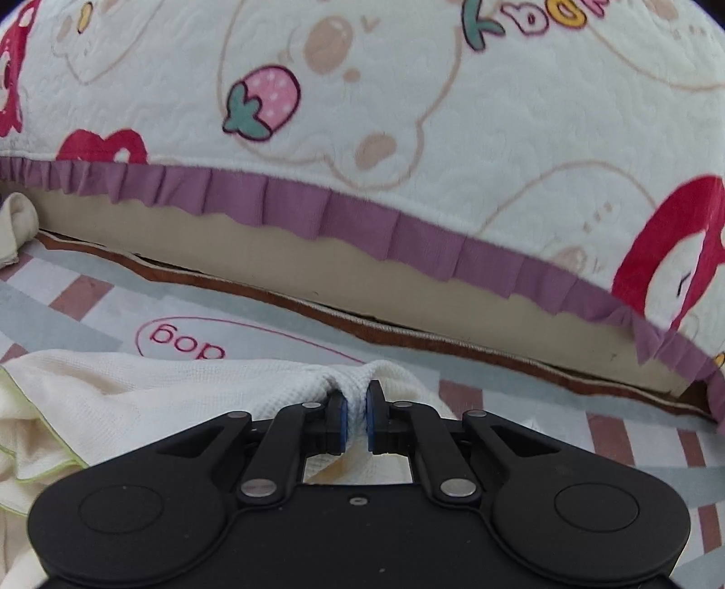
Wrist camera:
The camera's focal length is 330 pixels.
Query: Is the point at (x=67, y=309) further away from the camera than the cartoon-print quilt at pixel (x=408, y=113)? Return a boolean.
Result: true
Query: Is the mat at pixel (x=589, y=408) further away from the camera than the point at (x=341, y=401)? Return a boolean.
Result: true
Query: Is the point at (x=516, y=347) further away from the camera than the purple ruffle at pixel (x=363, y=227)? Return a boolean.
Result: true
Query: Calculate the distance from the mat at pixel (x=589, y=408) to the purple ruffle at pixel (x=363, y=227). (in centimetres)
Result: about 31.4 centimetres
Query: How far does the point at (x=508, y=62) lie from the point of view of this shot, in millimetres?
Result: about 177 millimetres
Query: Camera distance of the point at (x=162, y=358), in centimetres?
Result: about 26.4 centimetres
